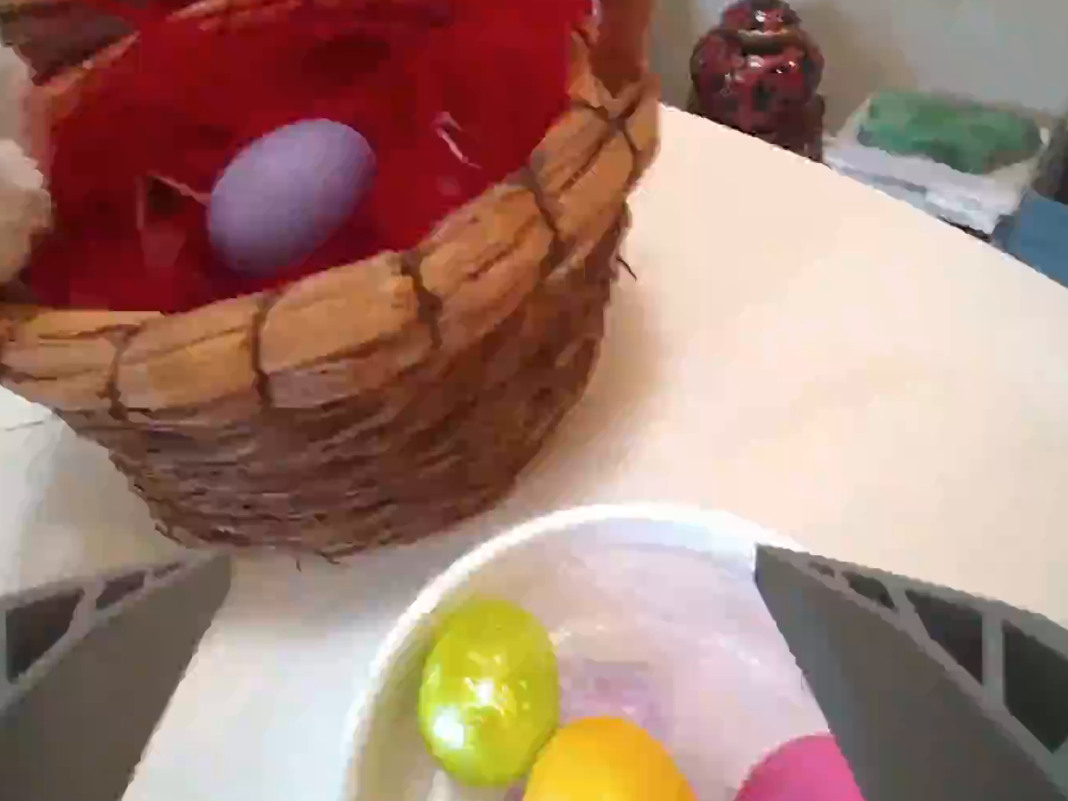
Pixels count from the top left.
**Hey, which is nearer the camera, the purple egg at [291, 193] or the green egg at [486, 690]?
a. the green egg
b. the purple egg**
a.

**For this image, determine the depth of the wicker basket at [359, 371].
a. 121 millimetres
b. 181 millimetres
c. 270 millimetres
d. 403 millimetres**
b.

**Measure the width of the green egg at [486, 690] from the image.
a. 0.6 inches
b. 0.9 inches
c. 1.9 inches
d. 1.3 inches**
d.

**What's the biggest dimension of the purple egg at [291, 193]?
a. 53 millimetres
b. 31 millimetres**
a.

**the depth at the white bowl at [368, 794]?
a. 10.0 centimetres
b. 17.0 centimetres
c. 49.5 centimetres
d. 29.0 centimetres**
b.

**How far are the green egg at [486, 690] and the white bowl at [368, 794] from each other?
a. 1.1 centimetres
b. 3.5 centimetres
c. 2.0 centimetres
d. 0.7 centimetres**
b.

